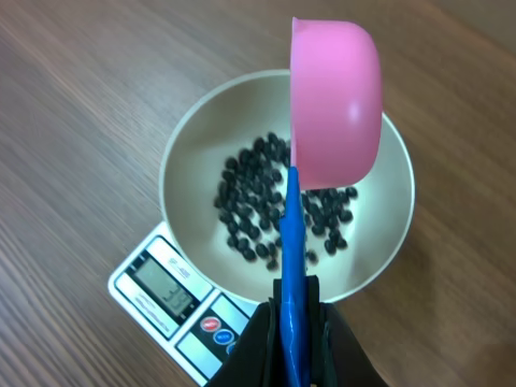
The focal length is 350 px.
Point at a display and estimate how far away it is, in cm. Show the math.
Location: (151, 274)
Endpoints: (142, 265), (184, 307)
Span in pixels = √((184 - 142)² + (307 - 265)²) = 59 px
Physical span ≈ 5.0 cm
Distance = focal length · physical span / span in pixels = 350 · 5.0 / 59 = 29.7 cm
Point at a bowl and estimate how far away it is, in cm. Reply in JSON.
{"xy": [242, 112], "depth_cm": 27.2}
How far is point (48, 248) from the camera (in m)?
0.306
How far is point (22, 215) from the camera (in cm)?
31.4
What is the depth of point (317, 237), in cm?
28.3
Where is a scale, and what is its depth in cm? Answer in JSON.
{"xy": [194, 320], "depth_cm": 27.5}
